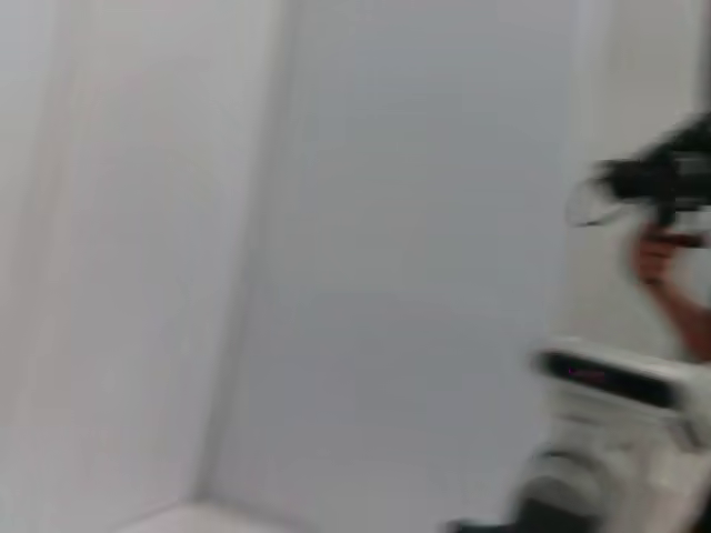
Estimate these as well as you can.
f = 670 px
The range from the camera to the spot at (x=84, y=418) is 608 mm.
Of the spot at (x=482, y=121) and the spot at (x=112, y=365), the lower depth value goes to the spot at (x=112, y=365).
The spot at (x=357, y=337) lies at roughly 818 mm from the camera.
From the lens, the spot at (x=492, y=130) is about 801 mm away.
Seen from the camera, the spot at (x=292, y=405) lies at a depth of 829 mm.
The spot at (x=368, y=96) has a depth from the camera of 837 mm.
